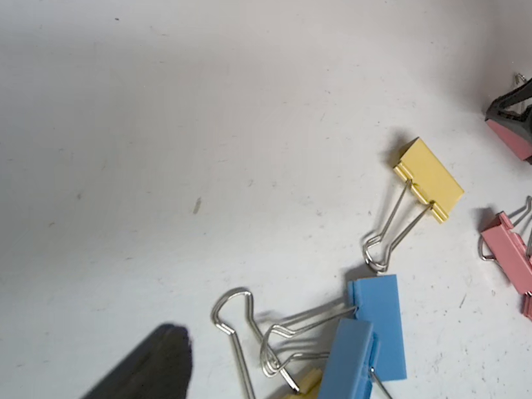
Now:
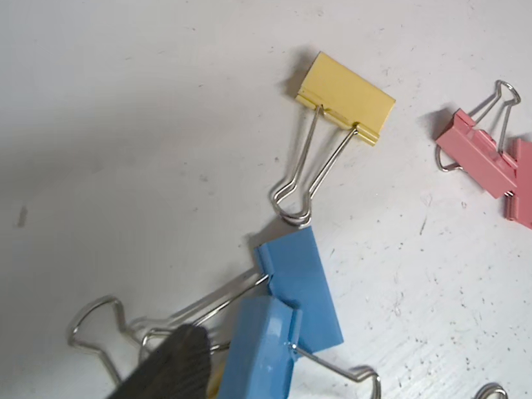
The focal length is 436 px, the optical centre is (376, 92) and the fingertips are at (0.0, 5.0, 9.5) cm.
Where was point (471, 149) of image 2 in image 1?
[511, 246]
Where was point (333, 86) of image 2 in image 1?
[422, 167]
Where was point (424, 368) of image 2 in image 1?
out of view
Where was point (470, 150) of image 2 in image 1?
[509, 247]
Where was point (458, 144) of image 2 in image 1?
[500, 240]
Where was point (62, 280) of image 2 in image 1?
[214, 265]
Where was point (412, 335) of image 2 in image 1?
[444, 392]
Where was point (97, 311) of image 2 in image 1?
[234, 298]
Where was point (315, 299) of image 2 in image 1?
[389, 335]
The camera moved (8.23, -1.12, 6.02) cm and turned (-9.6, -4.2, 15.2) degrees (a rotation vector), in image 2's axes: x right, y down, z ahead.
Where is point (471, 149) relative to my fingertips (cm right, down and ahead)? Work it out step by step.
Same point in image 1: (511, 246)
Lens distortion: small
With the camera's turn undone = (511, 246) rotated by (9.6, 4.2, -15.2) degrees = (567, 128)
Shift in x = 567 - 471 = 96 px
Pixels from centre = 567 - 376 = 191 px
Depth = (focal length * move right - pixels from centre * move ahead) / shift = (436 * 8.23 - 191 * 6.02) / 96 = (3588.28 - 1149.82) / 96 = 2438.46 / 96 = 25.4 cm
Right of the camera ~ 5.6 cm
Down from the camera ~ 3.1 cm
From the fingertips = (right, down, depth) - fingertips = (5.6, 3.1, 25.4) - (0.0, 5.0, 9.5) = (5.6, -1.9, 15.9) cm
Between the fingers? no
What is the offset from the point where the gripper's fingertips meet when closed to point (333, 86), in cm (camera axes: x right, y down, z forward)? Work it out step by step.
Same point in image 1: (422, 167)
Lens distortion: small
With the camera's turn undone = (422, 167) rotated by (9.6, 4.2, -15.2) degrees = (462, 76)
Shift in x = 462 - 333 = 129 px
Pixels from centre = 462 - 376 = 86 px
Depth = (focal length * move right - pixels from centre * move ahead) / shift = (436 * 8.23 - 86 * 6.02) / 129 = (3588.28 - 517.72) / 129 = 3070.56 / 129 = 23.8 cm
Right of the camera = (x - centre x) * depth / focal length = (333 - 376) * 23.8 / 436 = -2.3 cm
Down from the camera = (y - centre y) * depth / focal length = (86 - 92) * 23.8 / 436 = -0.3 cm
From the fingertips = (right, down, depth) - fingertips = (-2.3, -0.3, 23.8) - (0.0, 5.0, 9.5) = (-2.3, -5.3, 14.3) cm
Between the fingers? no
